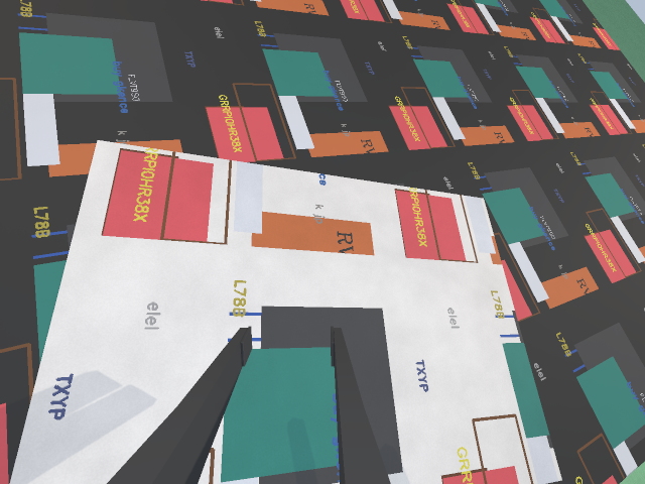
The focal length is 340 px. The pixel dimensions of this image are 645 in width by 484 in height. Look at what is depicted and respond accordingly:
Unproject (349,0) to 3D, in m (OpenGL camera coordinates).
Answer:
(0.028, 0.252, -0.352)

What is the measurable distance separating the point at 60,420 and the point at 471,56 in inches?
18.71

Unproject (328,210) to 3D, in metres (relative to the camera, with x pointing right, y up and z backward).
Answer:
(0.004, 0.023, -0.240)

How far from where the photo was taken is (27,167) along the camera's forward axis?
18.6cm

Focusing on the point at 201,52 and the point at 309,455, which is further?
the point at 201,52

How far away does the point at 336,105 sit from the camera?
11.21 inches

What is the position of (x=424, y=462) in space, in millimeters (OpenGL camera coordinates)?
(59, -127, -194)

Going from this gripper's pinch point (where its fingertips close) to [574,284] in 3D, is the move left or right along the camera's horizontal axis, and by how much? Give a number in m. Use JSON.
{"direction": "right", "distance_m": 0.236}

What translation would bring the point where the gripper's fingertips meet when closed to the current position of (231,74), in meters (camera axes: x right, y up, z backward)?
(-0.056, 0.173, -0.106)

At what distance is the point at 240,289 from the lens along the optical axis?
0.198 meters

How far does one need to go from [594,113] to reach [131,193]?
538mm

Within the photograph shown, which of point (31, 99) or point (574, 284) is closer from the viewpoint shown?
point (31, 99)

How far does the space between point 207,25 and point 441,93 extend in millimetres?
227

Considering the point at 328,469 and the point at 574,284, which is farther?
the point at 574,284

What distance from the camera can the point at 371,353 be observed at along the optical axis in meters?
0.209

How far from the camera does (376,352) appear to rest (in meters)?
0.210

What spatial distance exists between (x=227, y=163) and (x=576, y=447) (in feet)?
1.011

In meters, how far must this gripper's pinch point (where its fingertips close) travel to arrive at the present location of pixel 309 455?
0.072

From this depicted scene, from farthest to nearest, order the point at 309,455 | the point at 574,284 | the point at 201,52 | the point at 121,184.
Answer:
1. the point at 574,284
2. the point at 201,52
3. the point at 121,184
4. the point at 309,455

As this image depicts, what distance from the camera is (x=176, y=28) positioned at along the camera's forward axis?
26.0cm

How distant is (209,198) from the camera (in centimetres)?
21.4

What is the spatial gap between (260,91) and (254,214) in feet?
0.357

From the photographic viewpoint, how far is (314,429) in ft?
0.597

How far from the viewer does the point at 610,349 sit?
0.279 metres

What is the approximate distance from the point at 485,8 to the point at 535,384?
46.8 centimetres

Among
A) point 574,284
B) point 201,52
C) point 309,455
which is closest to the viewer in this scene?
point 309,455

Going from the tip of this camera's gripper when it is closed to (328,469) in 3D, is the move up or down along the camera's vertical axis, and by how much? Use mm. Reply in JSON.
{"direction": "down", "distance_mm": 75}
